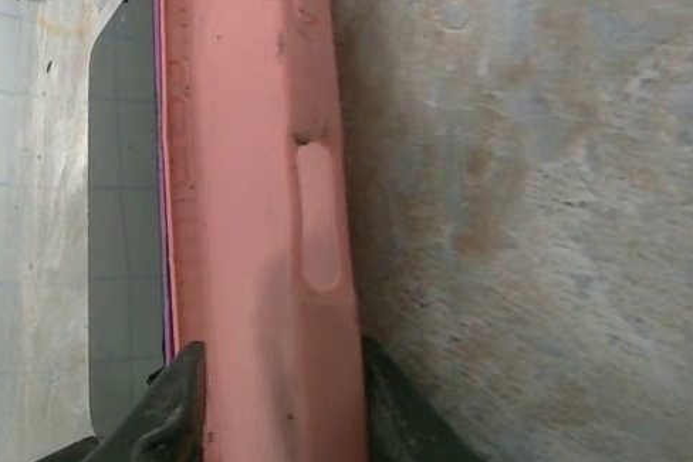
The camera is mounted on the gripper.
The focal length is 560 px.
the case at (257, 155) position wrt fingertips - left by 5 millimeters, up by 25 millimeters and forward by 34 millimeters
